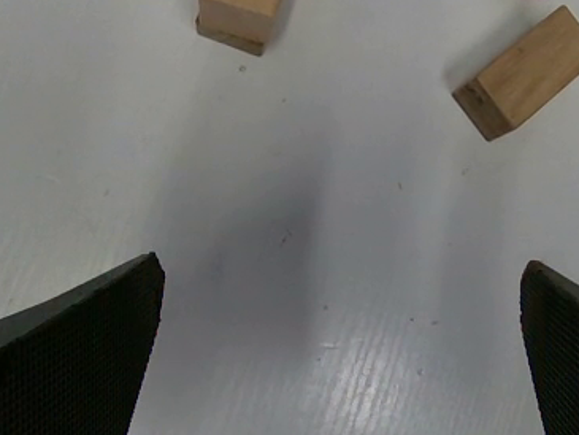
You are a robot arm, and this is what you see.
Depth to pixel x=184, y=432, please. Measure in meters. 0.260 meters
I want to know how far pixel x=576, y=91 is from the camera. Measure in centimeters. 29.6 centimeters
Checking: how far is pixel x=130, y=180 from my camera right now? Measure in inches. 10.5 inches
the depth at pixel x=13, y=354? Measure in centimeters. 9.5 centimeters
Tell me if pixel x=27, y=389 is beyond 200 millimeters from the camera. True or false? false
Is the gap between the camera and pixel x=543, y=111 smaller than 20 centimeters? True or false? false
